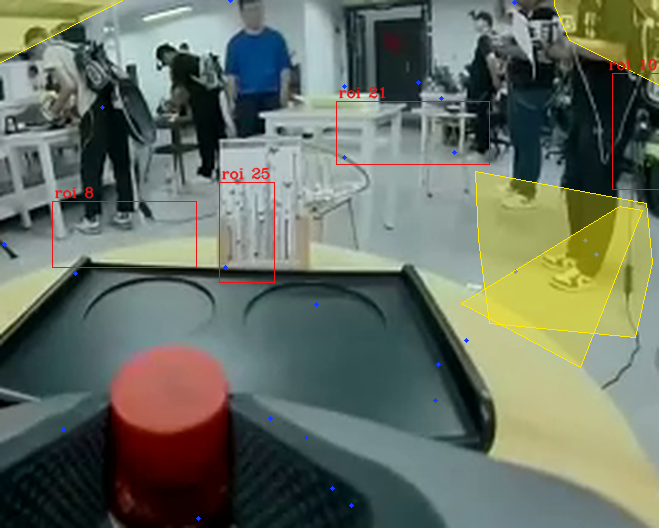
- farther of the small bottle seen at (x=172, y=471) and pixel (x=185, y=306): pixel (x=185, y=306)
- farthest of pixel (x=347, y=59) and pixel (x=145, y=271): pixel (x=347, y=59)
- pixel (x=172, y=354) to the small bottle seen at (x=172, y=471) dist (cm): 3
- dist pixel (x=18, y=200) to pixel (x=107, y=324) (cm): 316
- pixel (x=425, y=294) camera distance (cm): 24
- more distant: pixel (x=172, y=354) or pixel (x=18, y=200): pixel (x=18, y=200)
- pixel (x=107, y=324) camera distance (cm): 20
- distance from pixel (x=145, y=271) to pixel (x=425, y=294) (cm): 19
